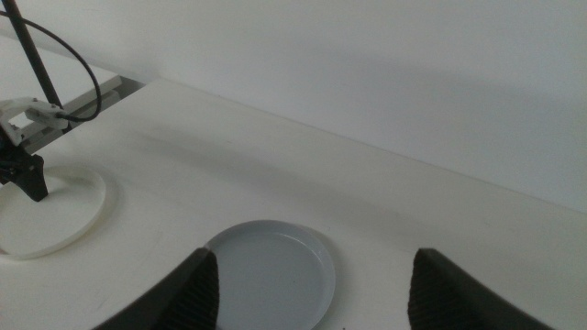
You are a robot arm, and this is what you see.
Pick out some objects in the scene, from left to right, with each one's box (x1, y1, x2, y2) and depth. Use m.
1. white plate: [0, 166, 106, 259], 0.606 m
2. white plate: [207, 220, 336, 330], 0.528 m

